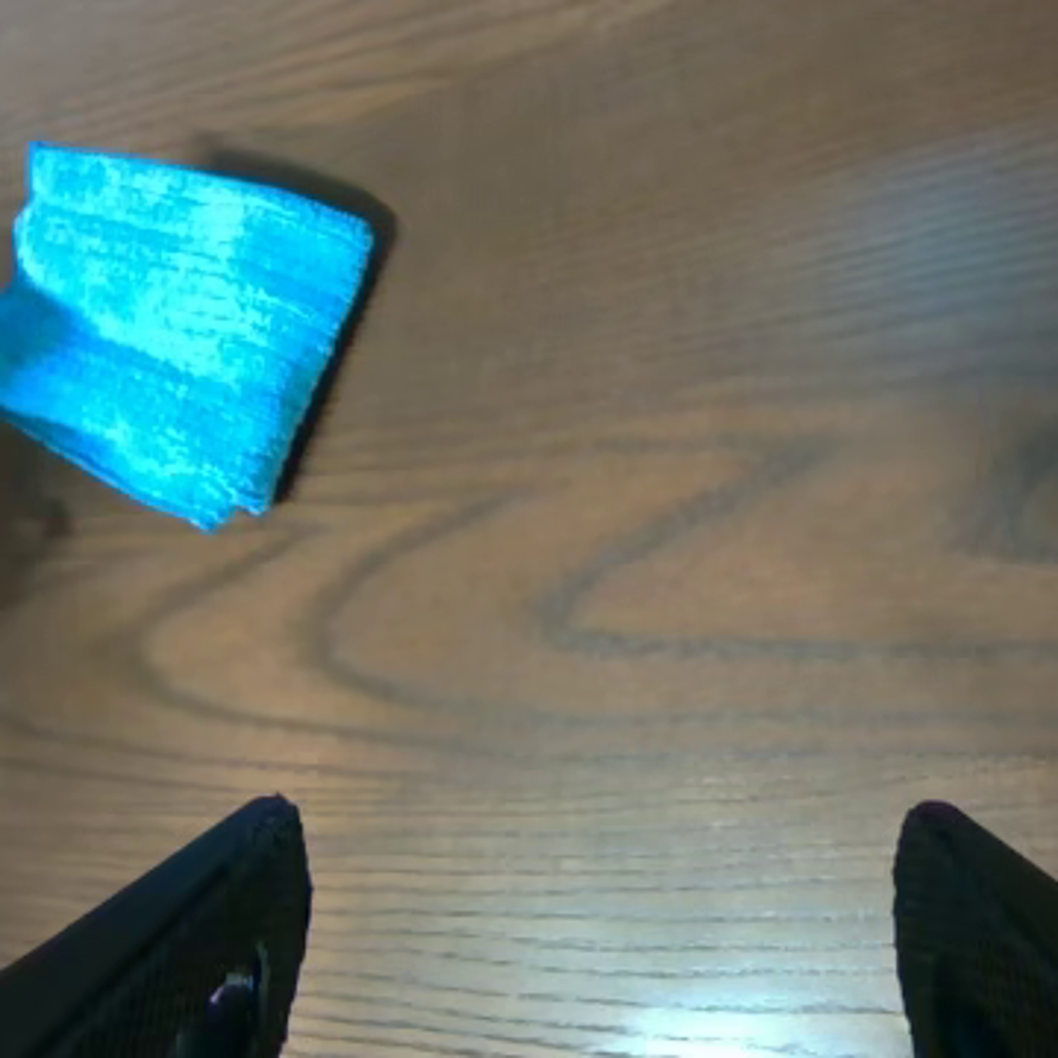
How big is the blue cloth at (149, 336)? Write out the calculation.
True size ~ 12.2 cm
Edges: (96, 473), (211, 178)
Size in pixels = sqrt((211 - 96)**2 + (473 - 178)**2) = 317 px
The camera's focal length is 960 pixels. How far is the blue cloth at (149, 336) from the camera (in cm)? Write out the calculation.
Depth = focal length * true size / size in pixels = 960 * 12.2 / 317 = 36.9 cm
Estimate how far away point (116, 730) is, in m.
0.38
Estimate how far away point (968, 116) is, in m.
0.29
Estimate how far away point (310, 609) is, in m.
0.35
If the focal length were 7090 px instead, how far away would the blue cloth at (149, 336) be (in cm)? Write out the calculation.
Depth = focal length * true size / size in pixels = 7090 * 12.2 / 317 = 272.9 cm
